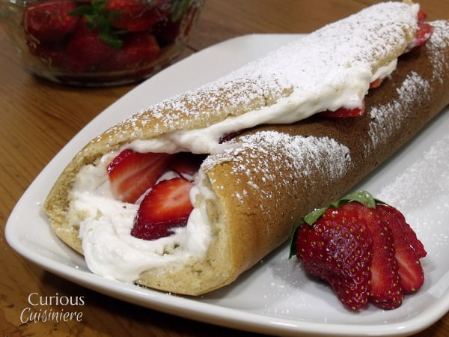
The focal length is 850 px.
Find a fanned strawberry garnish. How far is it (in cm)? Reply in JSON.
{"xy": [361, 252], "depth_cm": 29.8}
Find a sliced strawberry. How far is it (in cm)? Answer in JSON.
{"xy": [381, 260], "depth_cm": 30.1}
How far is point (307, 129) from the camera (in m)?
0.340
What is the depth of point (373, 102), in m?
0.372
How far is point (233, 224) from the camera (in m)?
0.295
